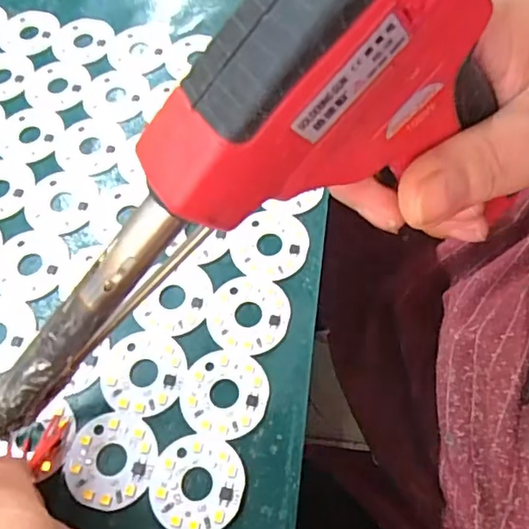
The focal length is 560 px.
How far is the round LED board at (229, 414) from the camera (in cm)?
19.7
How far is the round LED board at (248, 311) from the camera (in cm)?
21.0
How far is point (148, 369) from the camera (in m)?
0.200
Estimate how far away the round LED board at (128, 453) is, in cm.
18.9
